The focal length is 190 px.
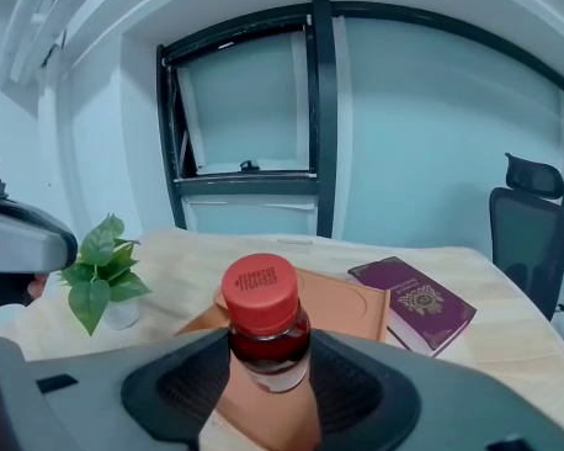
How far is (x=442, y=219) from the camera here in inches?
32.89

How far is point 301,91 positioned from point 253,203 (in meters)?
0.666

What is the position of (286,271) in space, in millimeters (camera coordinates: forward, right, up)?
(85, 2, -22)

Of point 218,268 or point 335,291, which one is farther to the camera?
point 218,268

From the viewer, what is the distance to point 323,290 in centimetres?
28.5

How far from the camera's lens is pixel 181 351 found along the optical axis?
63mm

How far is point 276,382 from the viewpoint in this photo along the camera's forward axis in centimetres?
9.7

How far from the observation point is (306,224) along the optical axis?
1029mm

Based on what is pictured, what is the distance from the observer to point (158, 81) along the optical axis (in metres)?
0.828

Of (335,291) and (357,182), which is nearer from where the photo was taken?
(335,291)

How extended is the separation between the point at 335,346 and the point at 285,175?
0.899 meters

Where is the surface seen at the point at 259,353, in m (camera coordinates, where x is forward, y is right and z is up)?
(0.086, -0.012, -0.068)

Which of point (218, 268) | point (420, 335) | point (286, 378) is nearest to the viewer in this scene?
point (286, 378)

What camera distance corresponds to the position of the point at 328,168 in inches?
31.79

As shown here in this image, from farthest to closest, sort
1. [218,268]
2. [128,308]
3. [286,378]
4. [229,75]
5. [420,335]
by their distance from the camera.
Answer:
1. [229,75]
2. [218,268]
3. [128,308]
4. [420,335]
5. [286,378]

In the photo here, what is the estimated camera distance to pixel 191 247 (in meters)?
0.608

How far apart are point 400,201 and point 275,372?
1.018m

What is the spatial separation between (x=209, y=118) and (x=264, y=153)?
16.60 inches

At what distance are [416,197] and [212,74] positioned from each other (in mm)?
1335

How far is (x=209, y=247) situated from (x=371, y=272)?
0.498 meters

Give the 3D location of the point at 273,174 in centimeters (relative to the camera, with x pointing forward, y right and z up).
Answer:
(95.7, -4.0, 26.7)

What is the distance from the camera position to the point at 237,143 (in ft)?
3.572

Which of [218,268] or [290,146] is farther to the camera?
[290,146]
